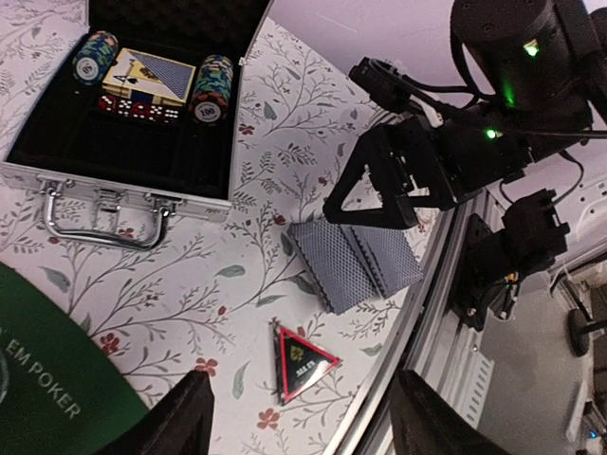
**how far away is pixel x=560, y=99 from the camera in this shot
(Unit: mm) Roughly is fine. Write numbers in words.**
one hundred twenty-eight millimetres

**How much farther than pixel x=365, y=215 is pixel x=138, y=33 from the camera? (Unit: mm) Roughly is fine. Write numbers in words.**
seventy-five millimetres

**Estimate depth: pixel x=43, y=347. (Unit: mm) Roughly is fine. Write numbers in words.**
one hundred sixty-six millimetres

